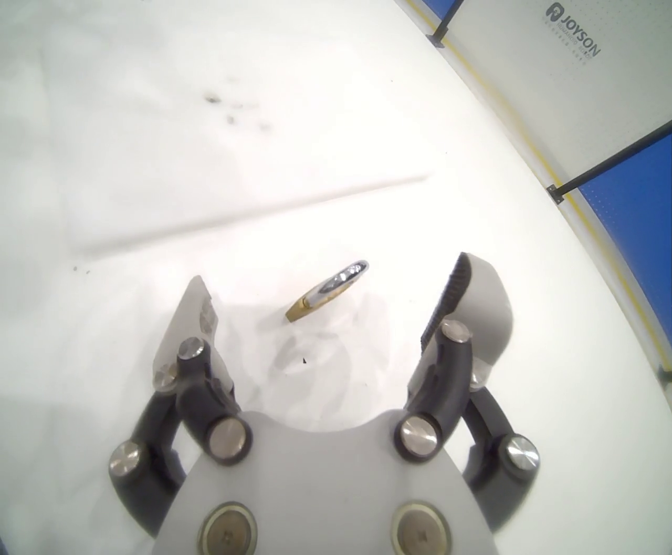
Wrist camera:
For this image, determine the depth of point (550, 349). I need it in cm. around 25.2 cm
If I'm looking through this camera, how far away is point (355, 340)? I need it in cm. around 18.1 cm
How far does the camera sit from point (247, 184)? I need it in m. around 0.188 m
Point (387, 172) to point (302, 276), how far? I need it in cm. around 14.3 cm
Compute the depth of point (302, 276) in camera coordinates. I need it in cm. around 18.2 cm
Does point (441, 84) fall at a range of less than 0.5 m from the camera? yes
